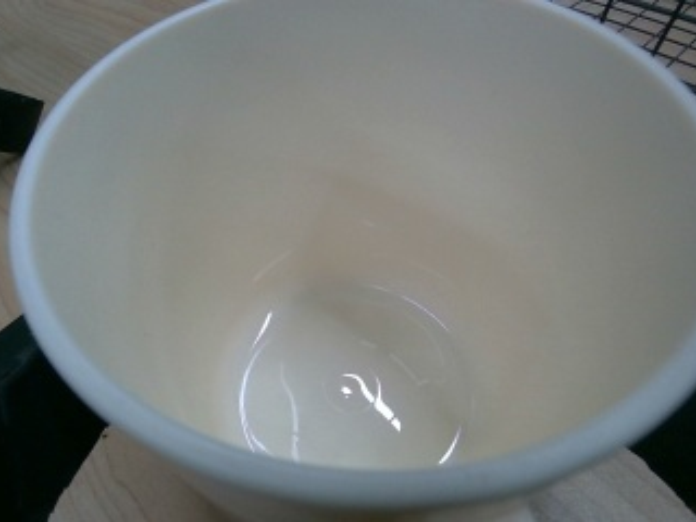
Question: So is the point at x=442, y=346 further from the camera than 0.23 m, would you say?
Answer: nope

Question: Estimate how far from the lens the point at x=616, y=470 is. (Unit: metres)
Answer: The distance between the camera and the point at x=616, y=470 comes out to 0.120 m.

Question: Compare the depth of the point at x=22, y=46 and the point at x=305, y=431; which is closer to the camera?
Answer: In the comparison between the point at x=22, y=46 and the point at x=305, y=431, the closer to the camera is the point at x=305, y=431.

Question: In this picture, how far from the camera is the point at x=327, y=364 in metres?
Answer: From the viewpoint of this photo, the point at x=327, y=364 is 0.127 m away.

